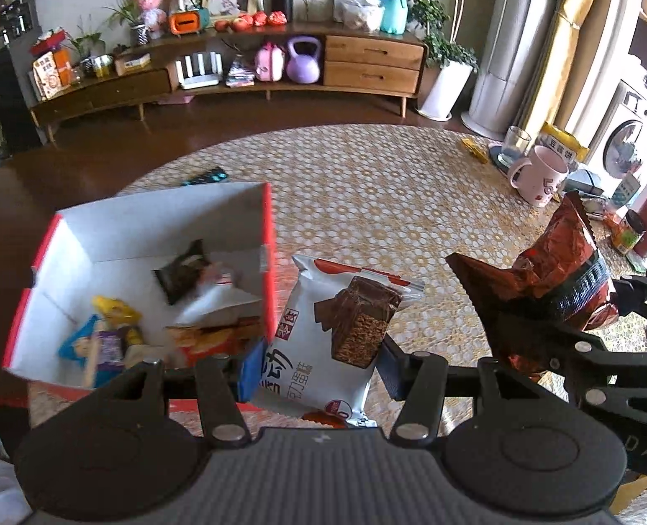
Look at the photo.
1. The red box located at (267,237) — depth?
27.0 centimeters
2. What's the distance to the white wafer packet located at (324,342) from the camera position?
13.7 centimeters
3. How far away does the pink mug located at (538,175) sit from the point where this was shot?
45.1 centimeters
4. What's the camera depth reading for the dark remote located at (207,176)?
45.6 centimeters
5. What's the camera depth reading for the yellow bag located at (563,139)?
42.7 centimeters
6. Checking: how far is the wooden sideboard located at (366,66) from my camera right now?
137.3 centimeters
7. Quick sanity check: the round table located at (408,205) more than 110 centimeters out from the camera?
No
8. closer one? the spot at pixel (159,116) / the spot at pixel (408,4)
The spot at pixel (408,4)
